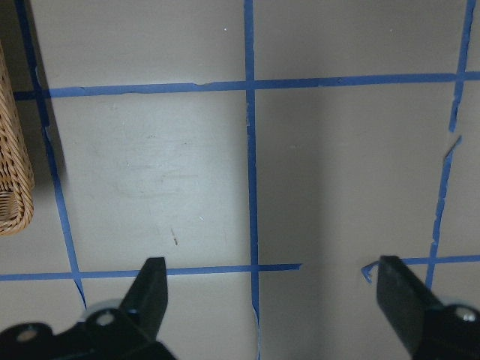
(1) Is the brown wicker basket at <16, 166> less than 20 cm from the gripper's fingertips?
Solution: No
